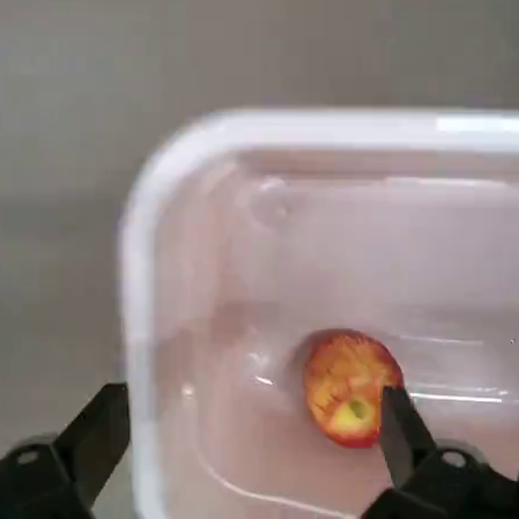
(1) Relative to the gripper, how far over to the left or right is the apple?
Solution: right by 4.7 centimetres
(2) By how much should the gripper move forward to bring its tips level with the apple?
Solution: about 12.3 centimetres
